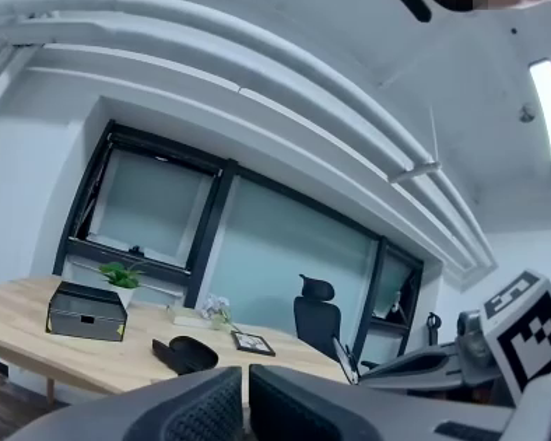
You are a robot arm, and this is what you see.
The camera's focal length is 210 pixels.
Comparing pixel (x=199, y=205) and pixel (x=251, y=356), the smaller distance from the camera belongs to pixel (x=251, y=356).
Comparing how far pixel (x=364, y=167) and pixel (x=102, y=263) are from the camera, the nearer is pixel (x=102, y=263).
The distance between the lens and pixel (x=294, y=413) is 6.0 cm.
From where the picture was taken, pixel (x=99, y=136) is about 112.7 cm away.
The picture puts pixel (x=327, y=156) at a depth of 157.3 cm.
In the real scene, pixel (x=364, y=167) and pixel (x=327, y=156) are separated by 31.4 cm, point to point.
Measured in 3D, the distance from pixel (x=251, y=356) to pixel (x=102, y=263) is 113.1 cm.
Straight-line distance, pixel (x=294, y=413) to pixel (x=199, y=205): 159.7 cm.
